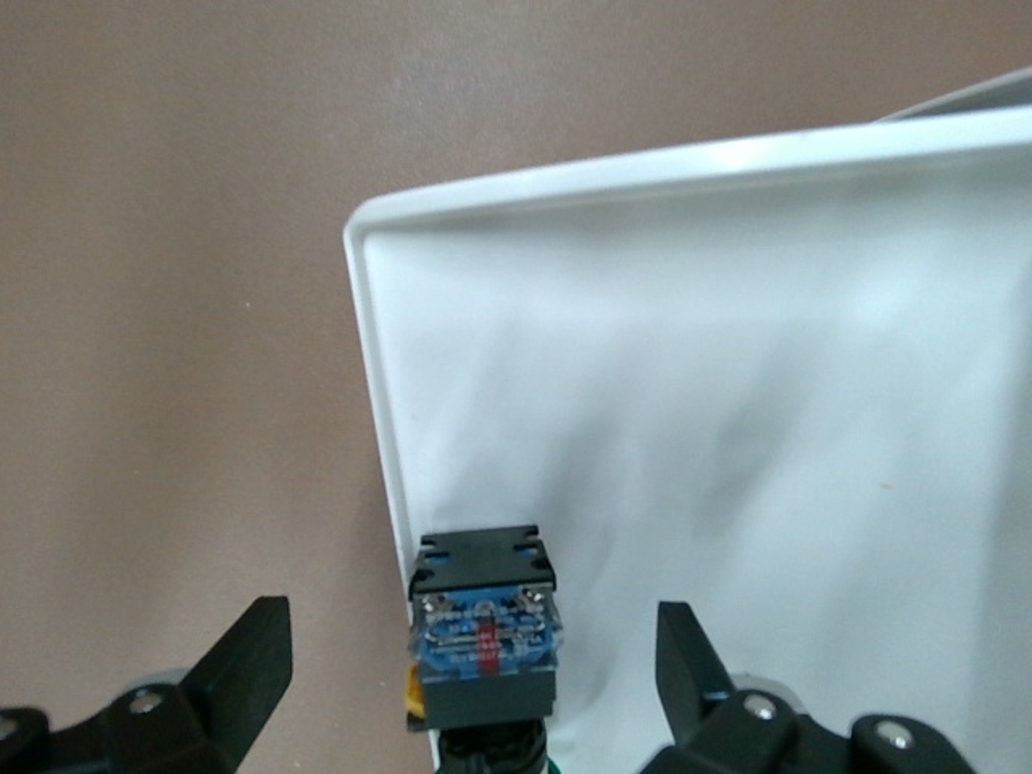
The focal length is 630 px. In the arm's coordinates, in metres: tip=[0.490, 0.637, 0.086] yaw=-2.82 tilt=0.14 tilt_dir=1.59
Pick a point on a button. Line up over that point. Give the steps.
Button: pixel (482, 623)
Where the gripper would land: (479, 616)
Error right in the picture ≈ 0.002 m
Error up in the picture ≈ 0.006 m
Picture right, in the arm's axes = (cos(yaw), sin(yaw)) = (cos(-2.82), sin(-2.82)) = (-0.949, -0.316)
Picture up, in the arm's axes = (-sin(yaw), cos(yaw)) = (0.316, -0.949)
Move = error right · picture right + error up · picture up = 0.002 · (-0.949, -0.316) + 0.006 · (0.316, -0.949) = (0.000, -0.006) m
Goal = tip + move = (0.490, 0.637) + (0.000, -0.006) = (0.490, 0.631) m
Distance to move = √(0.000² + (-0.006)²) = 0.006 m
Lined up to begin with (within 0.02 m)? 0.006 < 0.02, so yes
